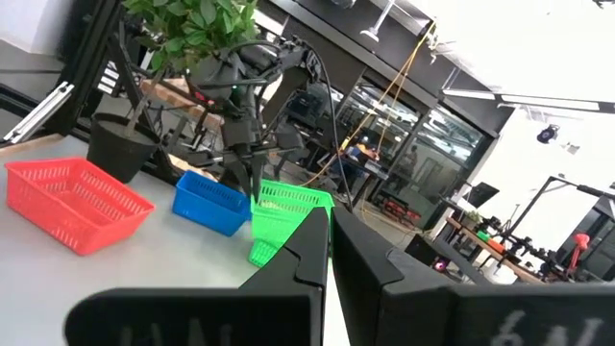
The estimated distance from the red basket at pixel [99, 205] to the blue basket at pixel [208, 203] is 188mm.
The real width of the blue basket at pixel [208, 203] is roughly 152mm.
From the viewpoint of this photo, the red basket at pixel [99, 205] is 529mm away.
